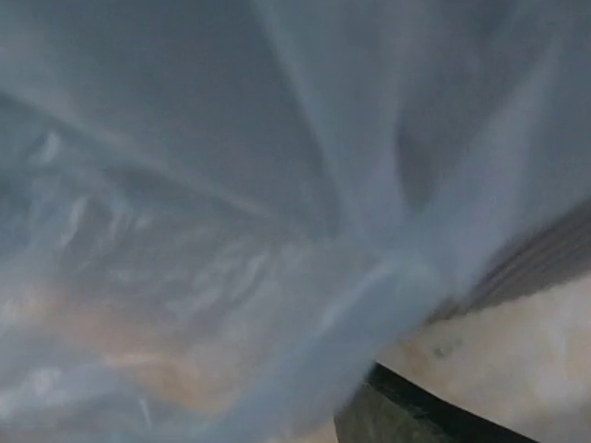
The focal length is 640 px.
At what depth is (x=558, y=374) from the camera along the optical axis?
0.698 ft

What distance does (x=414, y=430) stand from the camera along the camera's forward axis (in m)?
0.104

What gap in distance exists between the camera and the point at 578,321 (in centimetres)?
21.8

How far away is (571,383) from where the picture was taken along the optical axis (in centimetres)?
21.2

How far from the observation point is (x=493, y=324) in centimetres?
21.9

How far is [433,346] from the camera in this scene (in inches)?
8.60
